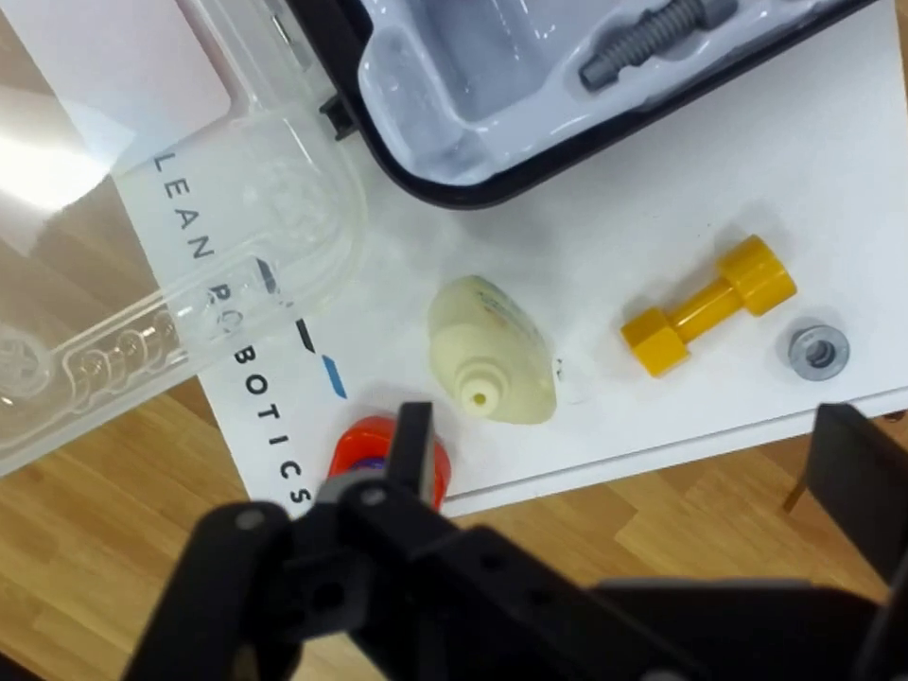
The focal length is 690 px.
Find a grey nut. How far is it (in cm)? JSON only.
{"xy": [817, 343], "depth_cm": 30.3}
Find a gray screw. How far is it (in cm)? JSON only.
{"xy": [632, 50], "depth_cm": 22.6}
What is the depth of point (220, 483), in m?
0.458
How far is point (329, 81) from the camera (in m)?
0.239
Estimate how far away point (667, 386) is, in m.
0.313
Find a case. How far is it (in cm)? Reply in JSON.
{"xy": [68, 102], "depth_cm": 27.9}
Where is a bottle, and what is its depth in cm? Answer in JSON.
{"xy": [489, 356], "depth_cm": 22.8}
